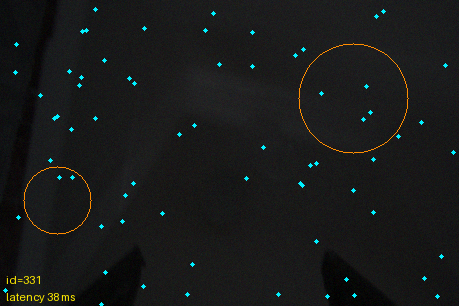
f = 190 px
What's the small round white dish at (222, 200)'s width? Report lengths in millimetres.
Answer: Approximately 66 mm
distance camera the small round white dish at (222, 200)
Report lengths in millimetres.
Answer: Approximately 262 mm
